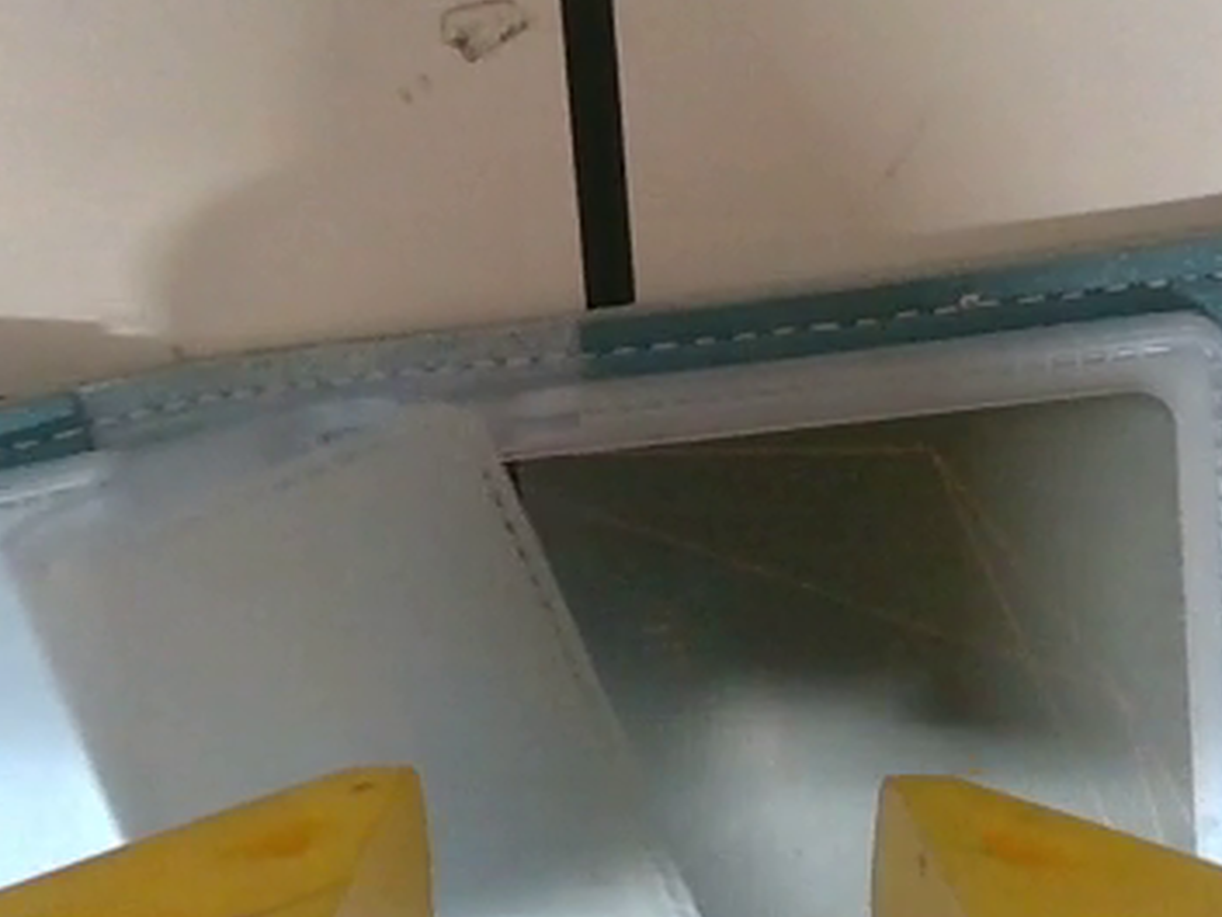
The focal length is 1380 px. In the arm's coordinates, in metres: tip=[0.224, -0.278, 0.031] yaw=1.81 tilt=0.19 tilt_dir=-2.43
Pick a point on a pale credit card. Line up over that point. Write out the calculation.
Pale credit card: at (307, 644)
Going straight down, the gripper lands at: (667, 694)
Gap right in the picture ≈ -0.029 m
Gap up in the picture ≈ 0.004 m
Picture right, in the arm's axes = (cos(yaw), sin(yaw)) = (cos(1.81), sin(1.81)) = (-0.237, 0.972)
Picture up, in the arm's axes = (-sin(yaw), cos(yaw)) = (-0.972, -0.237)
Move = gap right · picture right + gap up · picture up = -0.029 · (-0.237, 0.972) + 0.004 · (-0.972, -0.237) = (0.003, -0.029) m
Target = tip + move = (0.224, -0.278) + (0.003, -0.029) = (0.227, -0.307) m
Distance to move = √(0.003² + (-0.029)²) = 0.029 m
Lined up before moving (within 0.02 m)? 0.029 ≥ 0.02, so no
